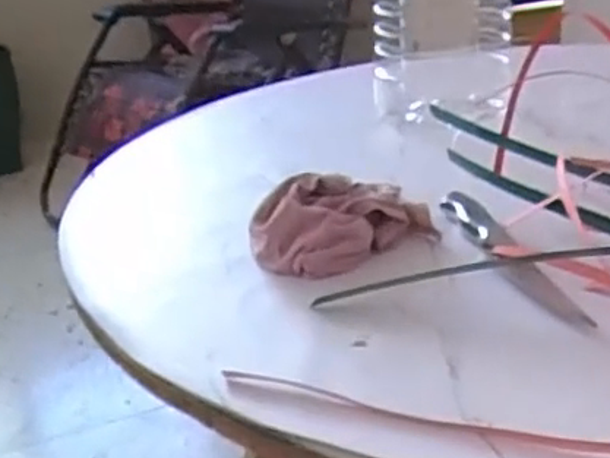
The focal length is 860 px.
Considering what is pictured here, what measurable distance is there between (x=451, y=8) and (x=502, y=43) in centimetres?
7.8

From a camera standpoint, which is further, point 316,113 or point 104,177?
point 316,113

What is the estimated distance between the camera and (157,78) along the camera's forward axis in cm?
251.1

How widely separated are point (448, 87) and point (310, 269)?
489mm

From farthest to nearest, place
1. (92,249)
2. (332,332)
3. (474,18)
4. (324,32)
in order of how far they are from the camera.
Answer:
(324,32) → (474,18) → (92,249) → (332,332)

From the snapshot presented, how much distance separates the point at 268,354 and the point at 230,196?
0.299m

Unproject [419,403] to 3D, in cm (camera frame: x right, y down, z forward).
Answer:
(6.9, 10.5, 51.9)

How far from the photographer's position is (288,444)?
1.621 feet

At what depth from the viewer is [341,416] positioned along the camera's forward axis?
0.510 m

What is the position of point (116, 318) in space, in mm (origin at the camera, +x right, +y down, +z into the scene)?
(-137, 65, 631)

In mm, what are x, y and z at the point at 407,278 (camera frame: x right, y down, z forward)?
(80, 39, 670)

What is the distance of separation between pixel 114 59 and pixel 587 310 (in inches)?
90.49

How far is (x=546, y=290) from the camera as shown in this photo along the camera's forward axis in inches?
24.34

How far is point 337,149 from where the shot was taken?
990mm

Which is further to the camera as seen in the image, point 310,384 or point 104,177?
point 104,177

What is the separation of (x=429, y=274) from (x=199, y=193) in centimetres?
28.7

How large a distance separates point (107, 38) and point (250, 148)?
1787mm

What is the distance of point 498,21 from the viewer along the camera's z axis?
105.0cm

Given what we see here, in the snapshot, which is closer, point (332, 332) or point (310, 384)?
point (310, 384)

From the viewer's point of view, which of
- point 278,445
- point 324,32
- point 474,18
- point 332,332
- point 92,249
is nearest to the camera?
point 278,445

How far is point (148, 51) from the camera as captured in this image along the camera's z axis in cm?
275.5

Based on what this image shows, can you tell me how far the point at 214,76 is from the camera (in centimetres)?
228.4

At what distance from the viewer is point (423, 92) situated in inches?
42.57
